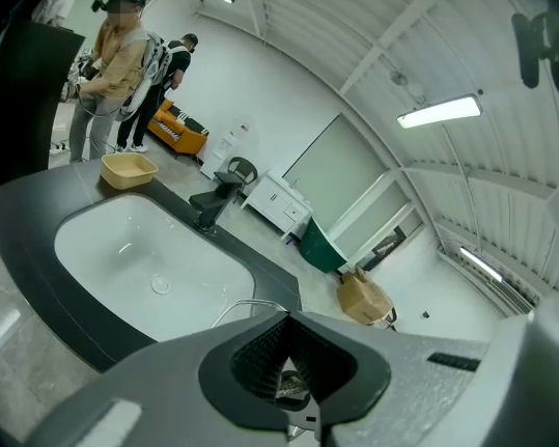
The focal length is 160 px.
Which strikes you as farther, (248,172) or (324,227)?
(324,227)

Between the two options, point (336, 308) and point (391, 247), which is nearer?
point (336, 308)

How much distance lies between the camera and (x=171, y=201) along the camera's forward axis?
0.453 metres

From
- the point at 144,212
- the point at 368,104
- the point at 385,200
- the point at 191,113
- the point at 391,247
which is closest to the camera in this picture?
the point at 144,212

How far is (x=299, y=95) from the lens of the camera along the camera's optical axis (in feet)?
8.386

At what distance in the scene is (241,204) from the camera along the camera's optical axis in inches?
114.48

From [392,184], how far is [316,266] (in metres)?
2.532

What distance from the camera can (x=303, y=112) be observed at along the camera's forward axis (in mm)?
2676

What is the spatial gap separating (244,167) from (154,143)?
5.721 feet

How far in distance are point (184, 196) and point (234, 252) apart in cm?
179.8

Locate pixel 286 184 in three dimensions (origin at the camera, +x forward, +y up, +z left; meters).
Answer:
(3.035, 0.776, -0.138)

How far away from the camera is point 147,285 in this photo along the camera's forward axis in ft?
1.123

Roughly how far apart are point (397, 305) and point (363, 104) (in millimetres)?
5264

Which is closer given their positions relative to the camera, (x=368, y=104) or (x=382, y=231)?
(x=368, y=104)

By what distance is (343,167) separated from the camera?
303.6 cm

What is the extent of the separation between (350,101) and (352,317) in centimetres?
392.4

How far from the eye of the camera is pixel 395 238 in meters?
3.542

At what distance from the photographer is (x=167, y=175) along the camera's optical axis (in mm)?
1918

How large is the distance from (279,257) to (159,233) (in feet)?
6.668

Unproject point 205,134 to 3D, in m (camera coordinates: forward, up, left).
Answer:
(2.763, 1.768, 1.457)

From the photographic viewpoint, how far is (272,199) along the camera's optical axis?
8.860 ft

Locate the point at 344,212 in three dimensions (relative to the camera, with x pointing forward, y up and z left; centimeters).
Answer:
(336.1, 27.1, -147.0)

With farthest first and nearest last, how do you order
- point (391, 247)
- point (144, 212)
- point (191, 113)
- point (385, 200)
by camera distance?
point (391, 247)
point (385, 200)
point (191, 113)
point (144, 212)
